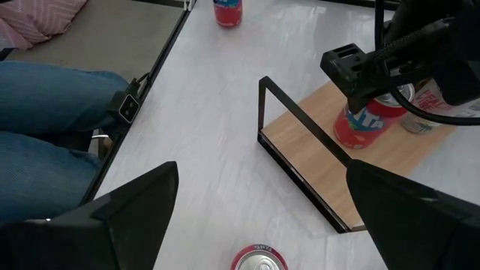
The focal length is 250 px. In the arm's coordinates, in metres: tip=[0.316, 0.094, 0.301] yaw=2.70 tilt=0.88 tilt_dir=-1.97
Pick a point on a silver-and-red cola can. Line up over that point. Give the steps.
Silver-and-red cola can: at (257, 258)
Where the gripper would land: (256, 245)
Offset right in the image: about 0.000 m
Offset up in the image: about -0.023 m
Image right, in the arm's axes = (cos(yaw), sin(yaw)) = (cos(2.70), sin(2.70)) = (-0.904, 0.427)
Image up, in the arm's axes = (-sin(yaw), cos(yaw)) = (-0.427, -0.904)
Move = offset right * image right + offset up * image up = 0.000 * (-0.904, 0.427) + (-0.023) * (-0.427, -0.904) = (0.010, 0.021) m
Goal = tip + move = (0.316, 0.094) + (0.010, 0.021) = (0.326, 0.115) m
Distance to move = sqrt(0.010^2 + 0.021^2) = 0.023 m
Already lined up (within 0.02 m)? 0.023 >= 0.02, so no
